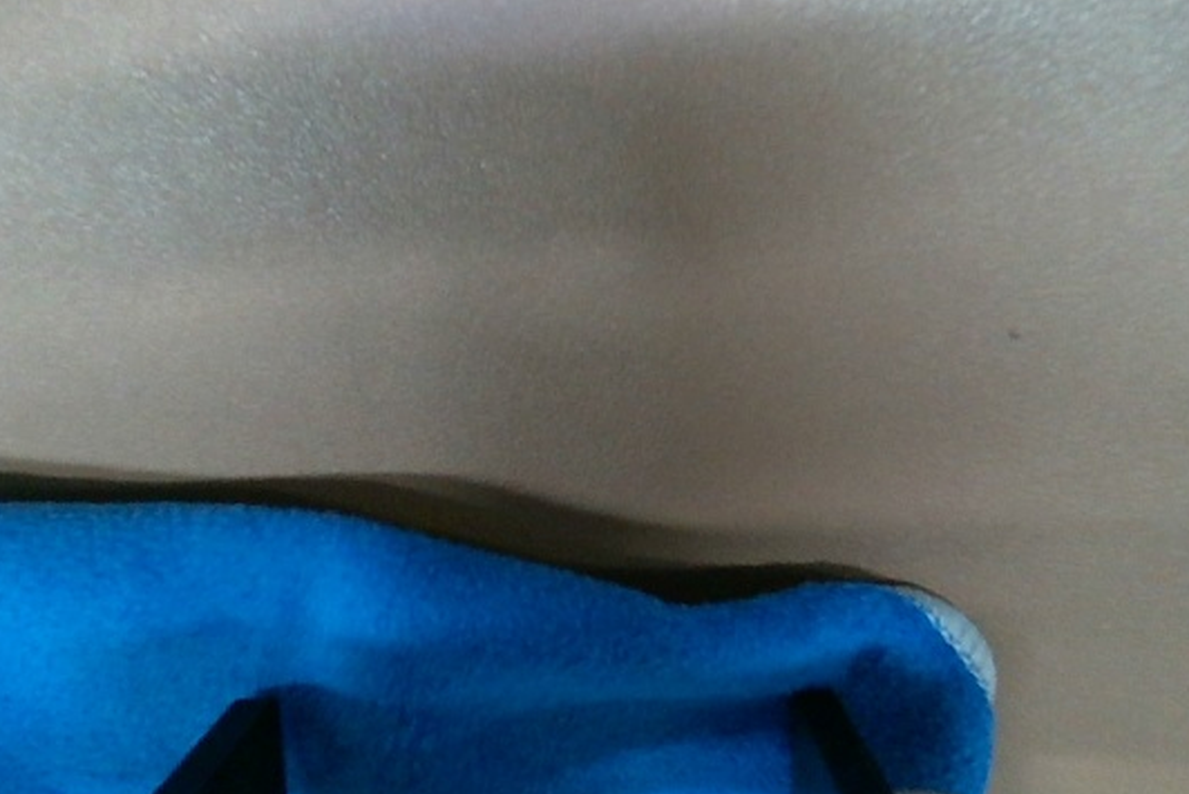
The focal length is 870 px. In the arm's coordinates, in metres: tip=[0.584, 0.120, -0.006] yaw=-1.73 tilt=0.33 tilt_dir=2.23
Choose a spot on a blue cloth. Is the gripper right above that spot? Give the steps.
Blue cloth: at (530, 743)
Where the gripper would land: (540, 705)
Error right in the picture ~ 0.004 m
Error up in the picture ~ 0.011 m (as if seen from straight overhead; perspective puts the point's pixel below the landing spot)
Picture right, in the arm's axes = (cos(yaw), sin(yaw)) = (cos(-1.73), sin(-1.73)) = (-0.159, -0.987)
Picture up, in the arm's axes = (-sin(yaw), cos(yaw)) = (0.987, -0.159)
Move = error right * picture right + error up * picture up = 0.004 * (-0.159, -0.987) + 0.011 * (0.987, -0.159) = (0.010, -0.006) m
Goal = tip + move = (0.584, 0.120) + (0.010, -0.006) = (0.594, 0.114) m
Distance to move = sqrt(0.010**2 + (-0.006)**2) = 0.012 m
Lined up (within 0.02 m)? 0.012 < 0.02, so yes
